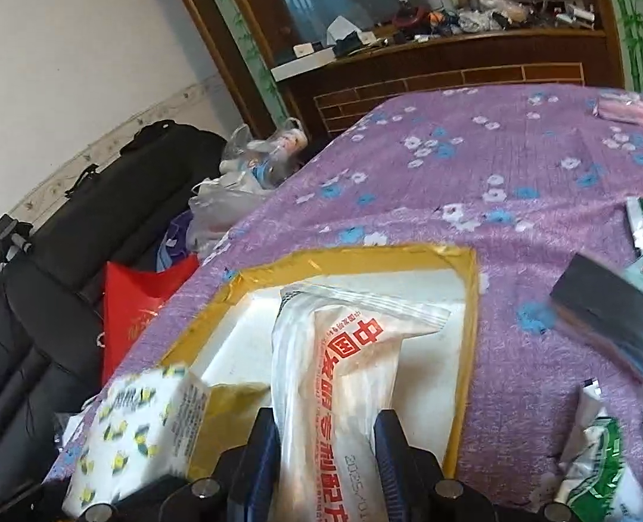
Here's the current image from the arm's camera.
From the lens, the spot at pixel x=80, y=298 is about 875 mm away.
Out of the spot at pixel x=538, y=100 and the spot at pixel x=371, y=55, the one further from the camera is the spot at pixel x=371, y=55.
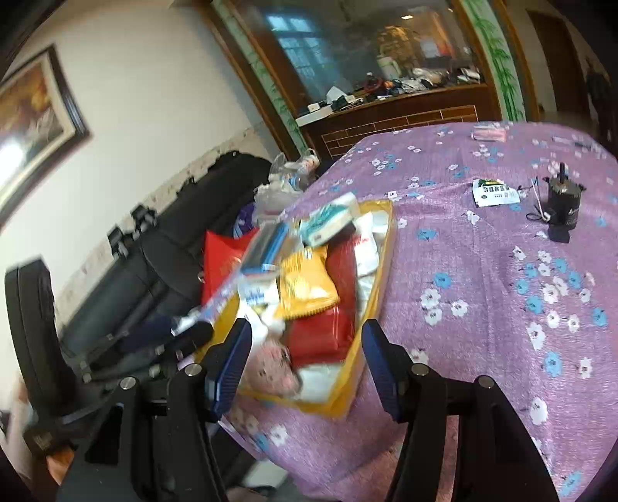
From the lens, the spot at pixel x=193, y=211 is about 1139 mm away.
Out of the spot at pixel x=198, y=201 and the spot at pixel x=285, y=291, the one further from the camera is the spot at pixel x=198, y=201.
